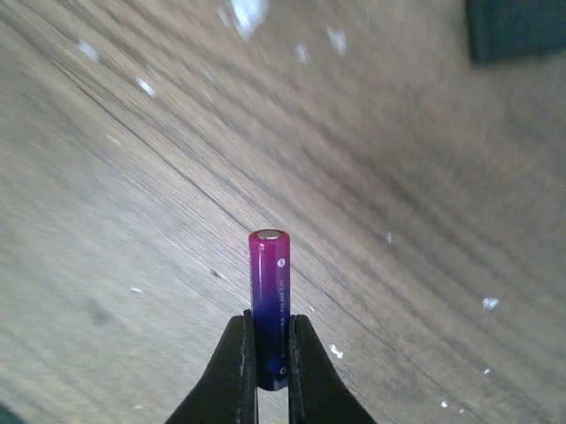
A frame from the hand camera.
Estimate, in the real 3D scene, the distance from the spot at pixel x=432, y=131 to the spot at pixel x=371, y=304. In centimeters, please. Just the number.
8.6
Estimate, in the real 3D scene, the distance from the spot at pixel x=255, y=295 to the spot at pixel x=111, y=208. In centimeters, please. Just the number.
11.9
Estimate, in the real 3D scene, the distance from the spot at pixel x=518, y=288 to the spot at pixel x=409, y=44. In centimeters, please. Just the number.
12.2
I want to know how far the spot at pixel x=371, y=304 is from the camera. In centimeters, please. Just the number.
16.8
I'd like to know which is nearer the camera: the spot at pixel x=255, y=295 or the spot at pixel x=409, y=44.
spot at pixel x=255, y=295
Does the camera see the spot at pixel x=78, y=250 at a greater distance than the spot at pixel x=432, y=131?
yes
